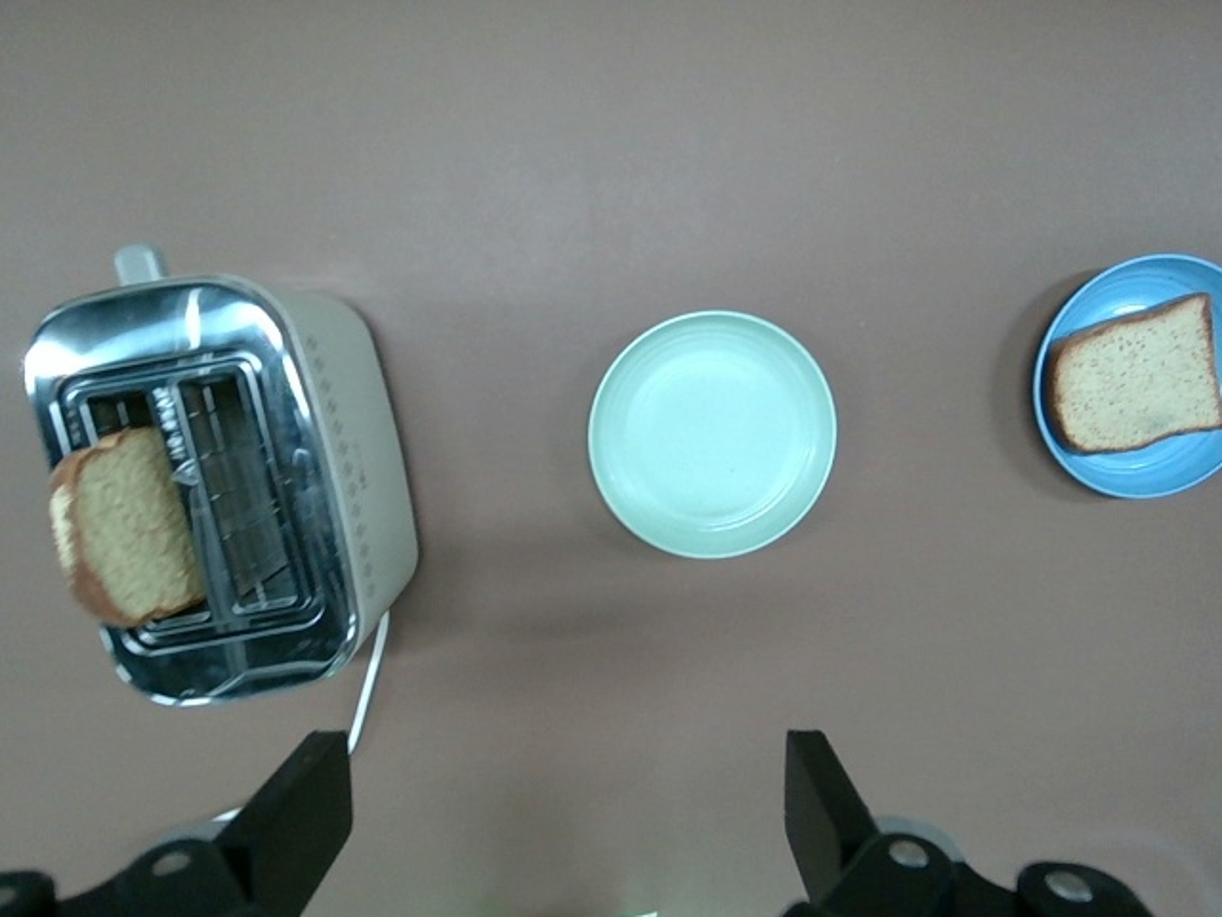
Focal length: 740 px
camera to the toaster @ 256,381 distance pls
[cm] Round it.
Approximately 41 centimetres

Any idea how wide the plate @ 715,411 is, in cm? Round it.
Approximately 20 centimetres

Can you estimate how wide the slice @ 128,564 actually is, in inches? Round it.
Approximately 3 inches

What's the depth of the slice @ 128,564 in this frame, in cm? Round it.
Approximately 40 centimetres

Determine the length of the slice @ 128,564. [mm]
Approximately 98 millimetres

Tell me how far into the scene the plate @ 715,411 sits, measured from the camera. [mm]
Approximately 604 millimetres

